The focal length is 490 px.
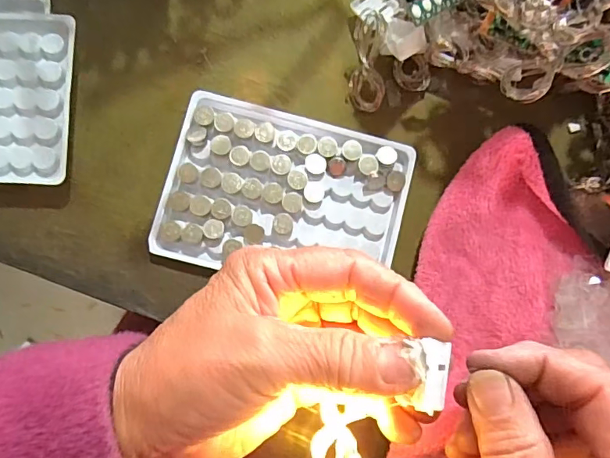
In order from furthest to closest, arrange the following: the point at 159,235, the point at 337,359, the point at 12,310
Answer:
the point at 12,310
the point at 159,235
the point at 337,359

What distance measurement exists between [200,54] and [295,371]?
0.19 metres

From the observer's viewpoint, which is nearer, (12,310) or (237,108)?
(237,108)

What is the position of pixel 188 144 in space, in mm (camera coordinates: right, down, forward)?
(-64, -47, 267)

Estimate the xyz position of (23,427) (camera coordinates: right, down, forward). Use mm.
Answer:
(-101, 71, 174)

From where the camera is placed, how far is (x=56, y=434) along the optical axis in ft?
0.57

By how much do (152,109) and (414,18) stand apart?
0.15 meters

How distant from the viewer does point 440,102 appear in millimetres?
285

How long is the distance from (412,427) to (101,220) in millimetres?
189

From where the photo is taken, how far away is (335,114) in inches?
11.09

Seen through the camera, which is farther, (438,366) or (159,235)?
(159,235)

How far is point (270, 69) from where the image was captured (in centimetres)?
28.2

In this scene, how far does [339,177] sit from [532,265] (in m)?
0.12

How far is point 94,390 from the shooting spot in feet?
0.58

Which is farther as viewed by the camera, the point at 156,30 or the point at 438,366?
the point at 156,30

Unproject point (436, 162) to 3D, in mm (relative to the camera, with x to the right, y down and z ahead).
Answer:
(76, -39, 281)

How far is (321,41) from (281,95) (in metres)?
0.04

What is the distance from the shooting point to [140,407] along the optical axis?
17.6 centimetres

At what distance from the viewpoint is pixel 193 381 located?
170 mm

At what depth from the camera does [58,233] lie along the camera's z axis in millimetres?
263

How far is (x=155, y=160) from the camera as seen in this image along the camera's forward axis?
0.896 feet

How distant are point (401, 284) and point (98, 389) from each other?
122 mm

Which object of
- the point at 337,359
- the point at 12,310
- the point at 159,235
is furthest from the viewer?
the point at 12,310
